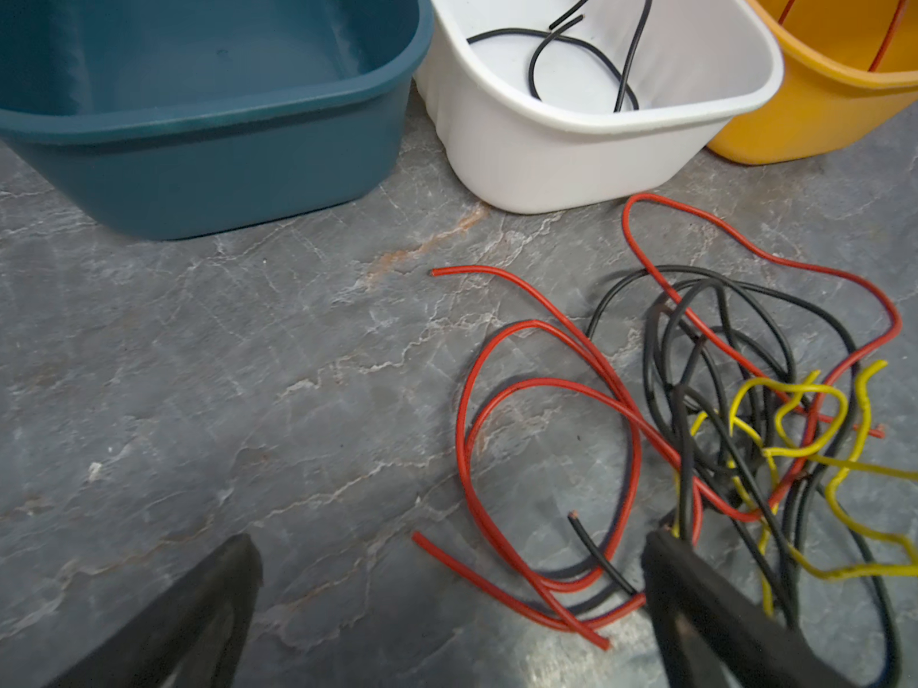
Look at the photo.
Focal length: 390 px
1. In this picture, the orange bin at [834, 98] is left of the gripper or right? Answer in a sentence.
From the hand's current position, the orange bin at [834, 98] is to the right.
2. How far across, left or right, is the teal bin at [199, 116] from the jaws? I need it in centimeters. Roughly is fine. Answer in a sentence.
The lateral move that lines the hand up with the teal bin at [199, 116] is 7 centimeters to the left.
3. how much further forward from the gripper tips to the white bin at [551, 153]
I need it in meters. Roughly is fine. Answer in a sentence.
Only counting the approach direction, the white bin at [551, 153] is forward of the fingertip plane by 0.11 meters.
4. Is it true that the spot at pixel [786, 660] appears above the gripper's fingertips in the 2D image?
No.
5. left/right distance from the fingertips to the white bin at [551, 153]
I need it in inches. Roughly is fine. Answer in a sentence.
To line the gripper up with the white bin at [551, 153], it needs to move 2 inches to the right.
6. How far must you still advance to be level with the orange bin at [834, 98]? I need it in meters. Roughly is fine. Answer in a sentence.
The forward offset of the orange bin at [834, 98] from the gripper's fingertips along the tool axis is 0.16 meters.
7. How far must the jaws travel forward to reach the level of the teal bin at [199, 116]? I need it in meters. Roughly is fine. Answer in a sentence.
The along-axis distance from the fingertips to the teal bin at [199, 116] works out to 0.07 meters.
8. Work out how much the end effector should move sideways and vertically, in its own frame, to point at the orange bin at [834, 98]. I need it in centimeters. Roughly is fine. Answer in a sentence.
Aligning the claw with the orange bin at [834, 98] in the end effector's frame takes 20 centimeters to the right and 10 centimeters up.
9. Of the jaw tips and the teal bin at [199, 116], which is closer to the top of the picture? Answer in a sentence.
The teal bin at [199, 116] is nearer the top of the picture than the jaw tips.
